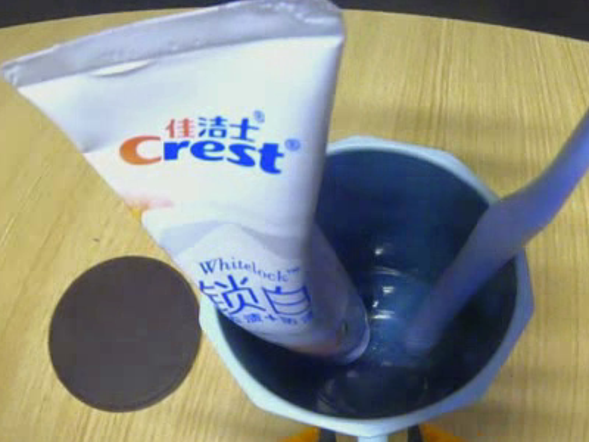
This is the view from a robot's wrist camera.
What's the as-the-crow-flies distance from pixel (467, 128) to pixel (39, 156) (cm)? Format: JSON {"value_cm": 29.6}
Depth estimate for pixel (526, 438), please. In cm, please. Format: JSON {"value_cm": 17.8}
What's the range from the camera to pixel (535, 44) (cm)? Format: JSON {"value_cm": 30.7}
